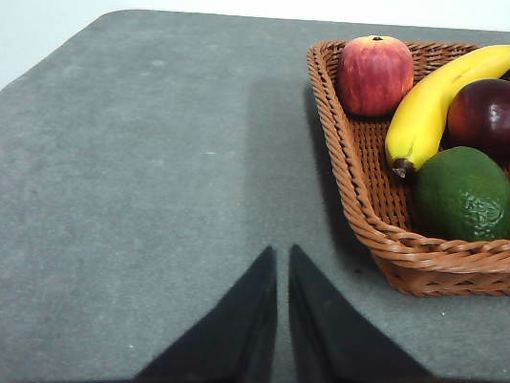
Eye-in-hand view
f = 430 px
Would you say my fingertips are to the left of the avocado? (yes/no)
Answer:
Yes.
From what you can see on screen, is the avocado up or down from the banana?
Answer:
Down.
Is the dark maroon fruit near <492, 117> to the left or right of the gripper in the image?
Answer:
Right.
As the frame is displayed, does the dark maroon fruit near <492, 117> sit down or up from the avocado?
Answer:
Up.
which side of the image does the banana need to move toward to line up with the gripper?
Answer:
Left.
